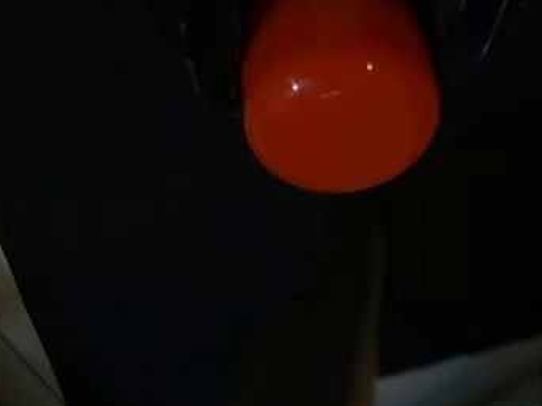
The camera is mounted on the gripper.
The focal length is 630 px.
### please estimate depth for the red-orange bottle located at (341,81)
6.8 cm.

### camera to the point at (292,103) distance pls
7.1 cm.

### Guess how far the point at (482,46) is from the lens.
8.0 cm.

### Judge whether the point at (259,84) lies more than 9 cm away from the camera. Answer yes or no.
No.

